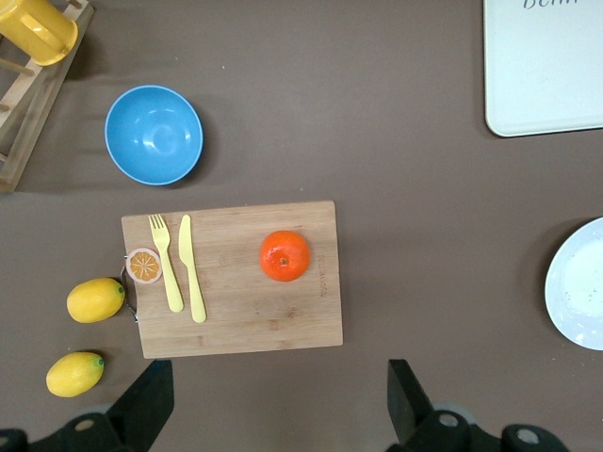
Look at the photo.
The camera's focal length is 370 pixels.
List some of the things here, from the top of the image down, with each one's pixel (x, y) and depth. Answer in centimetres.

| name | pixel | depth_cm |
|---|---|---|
| yellow mug | [36, 27] | 42.7 |
| white tray | [544, 58] | 53.6 |
| wooden rack | [26, 104] | 52.8 |
| blue bowl | [153, 134] | 53.9 |
| yellow fork | [159, 230] | 55.9 |
| yellow knife | [186, 249] | 56.3 |
| orange tangerine | [285, 256] | 51.3 |
| orange slice | [142, 265] | 56.9 |
| white plate | [574, 283] | 59.0 |
| yellow lemon | [95, 299] | 54.3 |
| wooden cutting board | [248, 311] | 58.7 |
| yellow lemon | [75, 373] | 56.3 |

